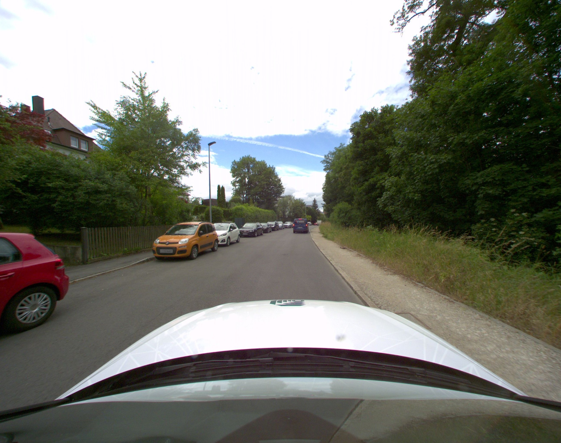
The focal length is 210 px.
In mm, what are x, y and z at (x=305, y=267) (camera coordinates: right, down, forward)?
(693, 1536, 6974)

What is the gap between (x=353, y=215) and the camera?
22725 mm

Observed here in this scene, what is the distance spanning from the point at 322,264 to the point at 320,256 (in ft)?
5.65

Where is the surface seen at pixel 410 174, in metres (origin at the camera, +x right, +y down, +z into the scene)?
(6.50, -2.32, 10.84)

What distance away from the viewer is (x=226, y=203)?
35.5m

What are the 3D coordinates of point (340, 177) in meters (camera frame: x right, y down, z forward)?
(7.76, -5.81, 28.82)

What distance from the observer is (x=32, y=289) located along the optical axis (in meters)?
3.11

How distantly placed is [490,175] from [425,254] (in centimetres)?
468

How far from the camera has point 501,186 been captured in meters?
7.13

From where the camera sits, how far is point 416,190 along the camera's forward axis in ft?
31.6

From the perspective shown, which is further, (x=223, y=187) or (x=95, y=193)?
(x=223, y=187)

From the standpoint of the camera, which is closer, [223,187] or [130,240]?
[130,240]

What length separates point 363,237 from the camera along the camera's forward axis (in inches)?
360

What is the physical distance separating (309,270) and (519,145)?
8173 millimetres

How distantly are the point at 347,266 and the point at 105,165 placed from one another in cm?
1139

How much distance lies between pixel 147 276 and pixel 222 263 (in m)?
2.41

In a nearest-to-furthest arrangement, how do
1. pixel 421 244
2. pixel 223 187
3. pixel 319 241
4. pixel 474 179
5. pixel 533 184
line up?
pixel 421 244 < pixel 533 184 < pixel 474 179 < pixel 319 241 < pixel 223 187

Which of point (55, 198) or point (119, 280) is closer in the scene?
point (119, 280)

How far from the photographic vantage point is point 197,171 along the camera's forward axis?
46.5 feet

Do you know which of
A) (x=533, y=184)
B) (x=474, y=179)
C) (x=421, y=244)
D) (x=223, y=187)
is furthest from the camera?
(x=223, y=187)

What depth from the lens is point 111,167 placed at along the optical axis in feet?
33.3

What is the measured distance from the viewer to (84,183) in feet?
28.0

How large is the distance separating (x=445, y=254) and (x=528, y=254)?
16.2 feet
